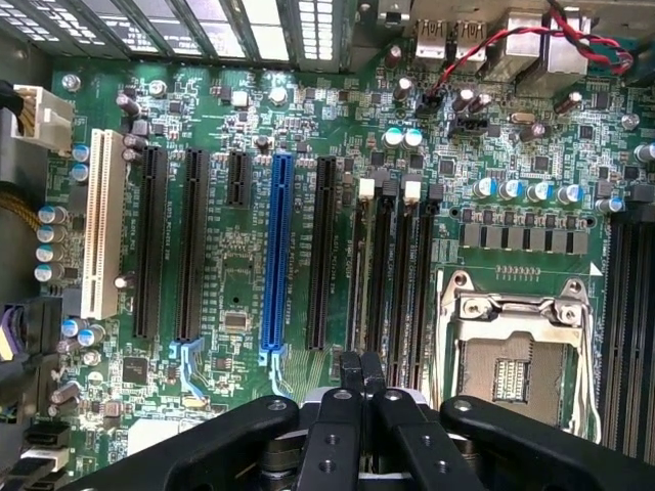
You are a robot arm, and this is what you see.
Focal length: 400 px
In three-dimensional space, how far apart are the white latch near x=367, y=188 and the spot at x=583, y=335? Tell me briefly.
approx 126 millimetres
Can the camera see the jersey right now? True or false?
false
Give me the range from the camera to the green motherboard near x=236, y=277. Tell me briefly.
About 194 millimetres from the camera.
